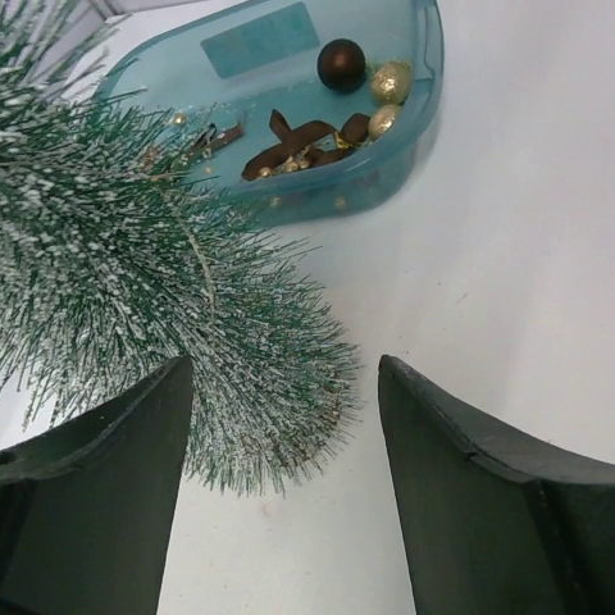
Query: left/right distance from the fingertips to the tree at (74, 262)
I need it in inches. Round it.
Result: 2 in to the left, more or less.
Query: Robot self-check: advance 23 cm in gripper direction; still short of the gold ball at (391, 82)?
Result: yes
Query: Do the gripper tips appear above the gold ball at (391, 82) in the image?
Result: No.
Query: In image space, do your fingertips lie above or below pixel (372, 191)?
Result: In the camera image, the fingertips are below pixel (372, 191).
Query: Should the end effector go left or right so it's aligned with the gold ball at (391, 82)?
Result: It's right for the gold ball at (391, 82).
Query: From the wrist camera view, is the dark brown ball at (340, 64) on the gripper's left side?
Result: no
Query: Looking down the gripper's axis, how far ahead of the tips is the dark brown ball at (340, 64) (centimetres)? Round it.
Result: Something like 40 cm.
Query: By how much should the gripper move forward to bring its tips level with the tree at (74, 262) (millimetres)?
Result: 17 mm.
